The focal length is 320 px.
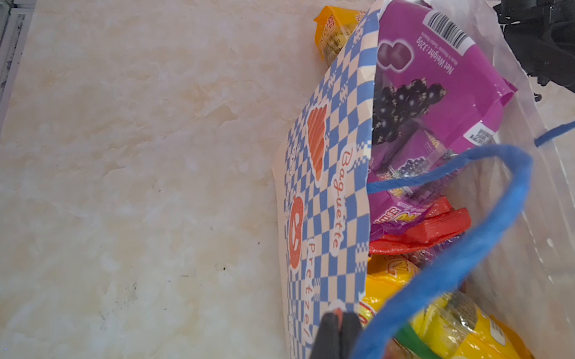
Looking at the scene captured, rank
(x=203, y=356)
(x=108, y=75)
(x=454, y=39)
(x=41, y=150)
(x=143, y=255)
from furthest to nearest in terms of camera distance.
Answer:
(x=108, y=75) > (x=41, y=150) > (x=143, y=255) > (x=203, y=356) > (x=454, y=39)

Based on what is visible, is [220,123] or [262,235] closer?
[262,235]

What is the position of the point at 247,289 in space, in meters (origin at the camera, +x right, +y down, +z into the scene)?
(-0.042, 0.119, 0.404)

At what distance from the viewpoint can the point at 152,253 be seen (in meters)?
0.416

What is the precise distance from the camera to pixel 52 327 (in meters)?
0.394

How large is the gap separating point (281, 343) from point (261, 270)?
7.9 centimetres

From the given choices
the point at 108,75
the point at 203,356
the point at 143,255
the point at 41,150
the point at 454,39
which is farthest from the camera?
the point at 108,75

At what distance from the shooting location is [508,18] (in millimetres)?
318

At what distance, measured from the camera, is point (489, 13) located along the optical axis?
0.218 m

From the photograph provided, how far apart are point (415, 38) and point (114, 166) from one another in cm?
39.1

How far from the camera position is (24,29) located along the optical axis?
1.668 ft

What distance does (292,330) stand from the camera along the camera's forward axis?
267mm

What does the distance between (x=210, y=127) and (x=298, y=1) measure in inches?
10.36

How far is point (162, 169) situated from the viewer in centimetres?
44.6

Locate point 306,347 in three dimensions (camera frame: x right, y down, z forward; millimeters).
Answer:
(15, 106, 230)

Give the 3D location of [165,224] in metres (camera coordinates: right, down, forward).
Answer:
(-0.142, 0.048, 0.426)

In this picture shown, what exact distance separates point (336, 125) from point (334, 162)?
0.88 inches

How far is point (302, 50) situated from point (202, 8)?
17.3cm

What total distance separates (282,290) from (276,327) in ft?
0.134

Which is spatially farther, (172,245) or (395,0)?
(172,245)

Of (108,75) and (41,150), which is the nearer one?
(41,150)

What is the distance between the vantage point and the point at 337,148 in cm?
19.4

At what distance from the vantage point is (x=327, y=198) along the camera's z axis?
0.201m
